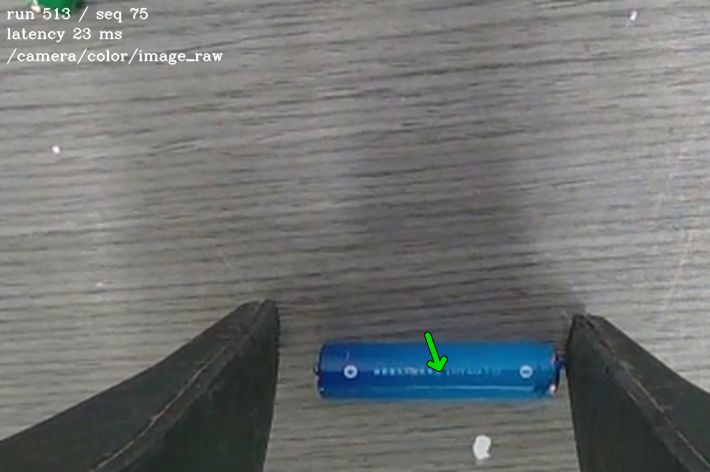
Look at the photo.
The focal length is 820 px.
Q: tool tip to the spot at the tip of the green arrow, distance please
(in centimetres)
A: 0.9 centimetres
